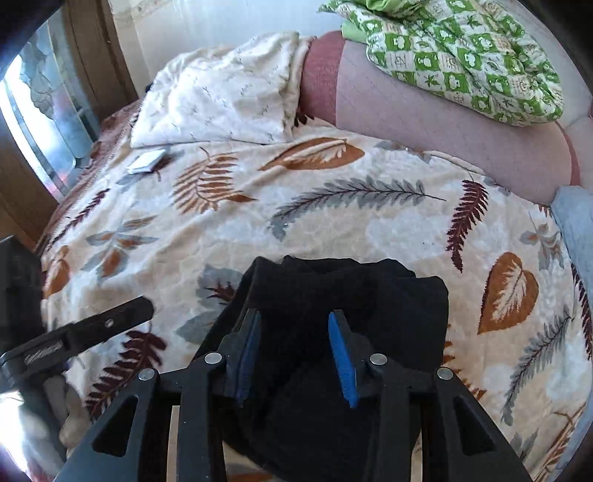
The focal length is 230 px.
**Question:** Nearer to camera: the point at x=188, y=85, or the point at x=326, y=352?
**Answer:** Pretty sure it's the point at x=326, y=352.

**Question:** Find a leaf-patterned blanket. Give the pixel, then the depth in centimetres.
**Answer:** x=334, y=208, 28.4 centimeters

**Question:** Compute the depth of the point at x=247, y=186 in camera coordinates. I need it in centimetres.
**Answer:** It's about 30.6 centimeters away.

